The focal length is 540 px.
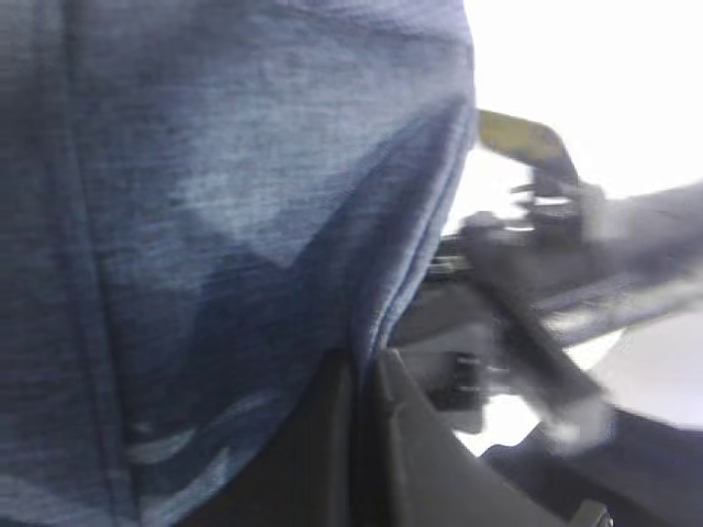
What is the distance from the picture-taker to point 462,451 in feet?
0.258

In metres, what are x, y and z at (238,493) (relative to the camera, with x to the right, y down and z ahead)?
(-0.014, 0.031, 0.067)

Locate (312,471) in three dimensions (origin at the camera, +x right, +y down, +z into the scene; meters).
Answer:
(-0.005, 0.030, 0.073)

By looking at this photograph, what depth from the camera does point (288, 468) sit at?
73 mm

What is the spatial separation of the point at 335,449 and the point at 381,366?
2.8cm

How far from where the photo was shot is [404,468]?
0.242 ft

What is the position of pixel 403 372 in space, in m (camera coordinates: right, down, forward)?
(0.010, 0.024, 0.104)

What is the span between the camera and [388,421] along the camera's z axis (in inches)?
3.41

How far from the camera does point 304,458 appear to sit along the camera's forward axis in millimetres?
76

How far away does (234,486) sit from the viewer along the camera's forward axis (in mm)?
69

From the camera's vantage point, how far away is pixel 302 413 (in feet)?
0.292

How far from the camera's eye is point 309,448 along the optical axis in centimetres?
7.9

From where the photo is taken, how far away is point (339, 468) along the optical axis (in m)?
0.076
